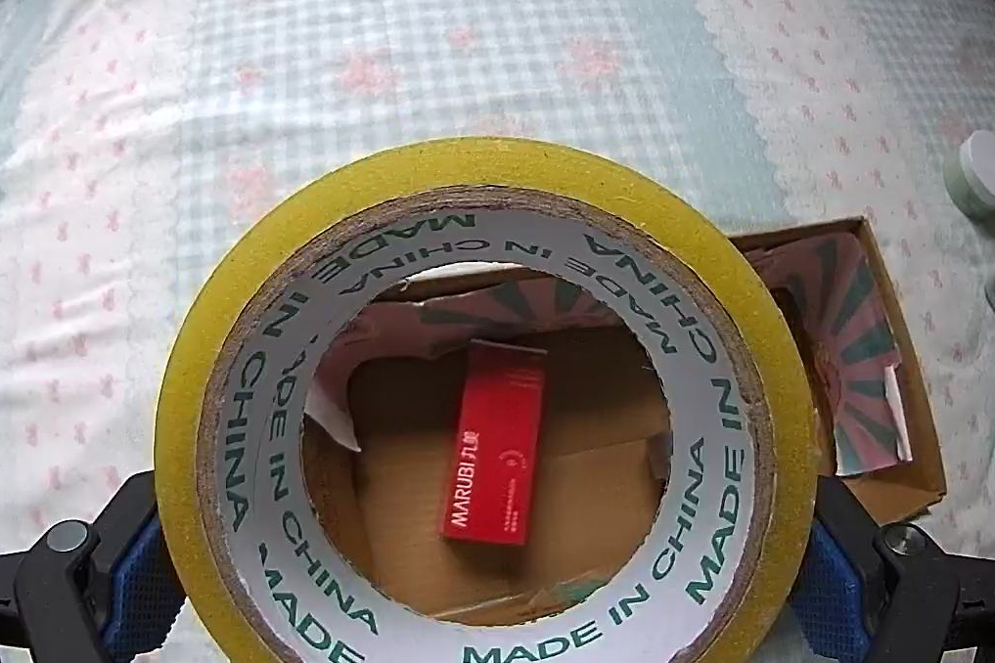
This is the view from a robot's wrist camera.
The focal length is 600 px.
Q: Determine the physical width of the red carton. Tell me briefly.
A: Approximately 4.0 cm.
Q: What distance is there between the box near <605, 414> and the red carton near <501, 400>? Tell me briefly.
A: 7.5 cm
